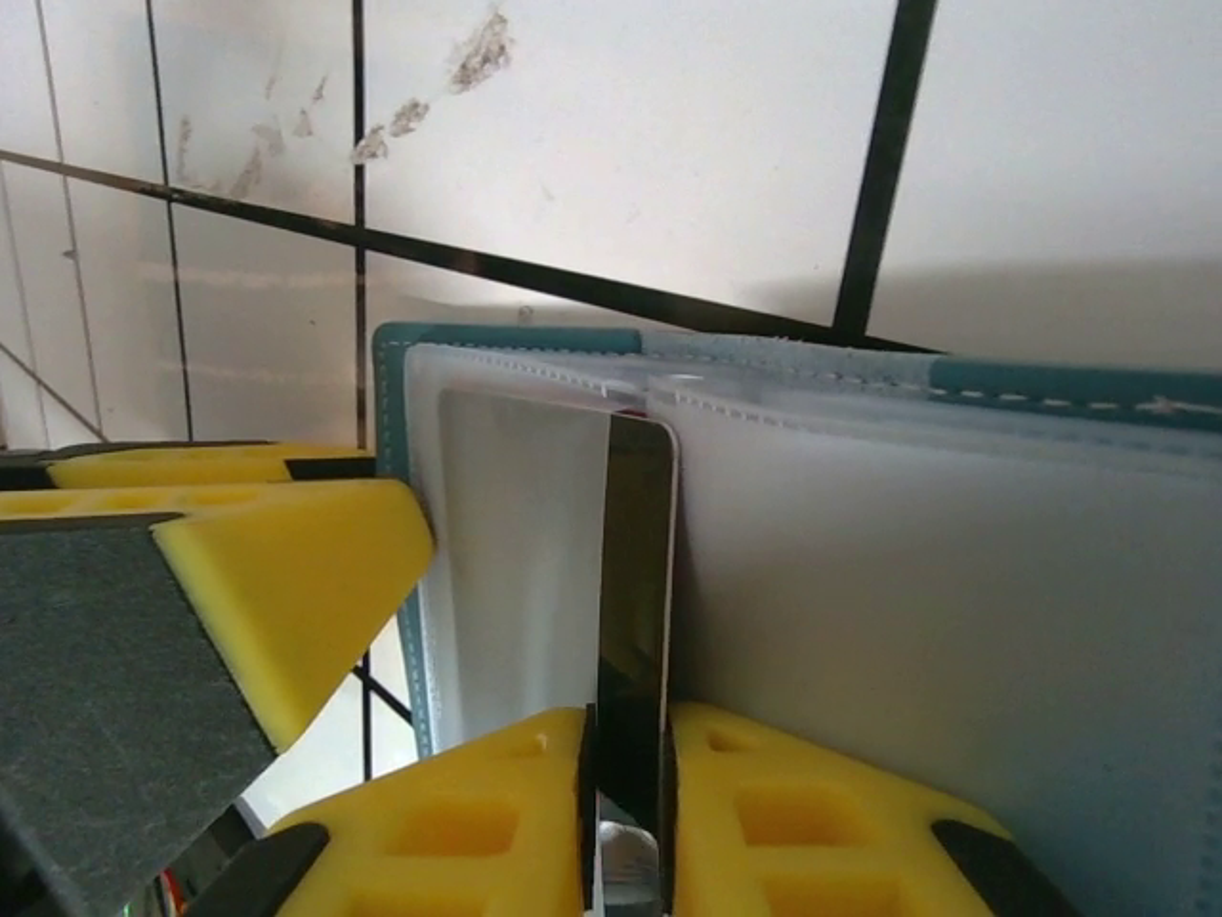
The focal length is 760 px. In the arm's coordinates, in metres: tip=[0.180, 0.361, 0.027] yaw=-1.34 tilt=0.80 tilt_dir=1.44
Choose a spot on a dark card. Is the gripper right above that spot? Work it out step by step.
Dark card: pixel (640, 554)
Spot straight below the gripper: (627, 745)
Offset right in the picture ~ 0.003 m
Offset up in the picture ~ 0.025 m
Picture right, in the arm's axes = (cos(yaw), sin(yaw)) = (cos(-1.34), sin(-1.34)) = (0.229, -0.973)
Picture up, in the arm's axes = (-sin(yaw), cos(yaw)) = (0.973, 0.229)
Move = offset right * picture right + offset up * picture up = 0.003 * (0.229, -0.973) + 0.025 * (0.973, 0.229) = (0.025, 0.003) m
Goal = tip + move = (0.180, 0.361) + (0.025, 0.003) = (0.205, 0.364) m
Length of the move = sqrt(0.025**2 + 0.003**2) = 0.025 m
Lined up (within 0.02 m)? 0.025 >= 0.02, so no
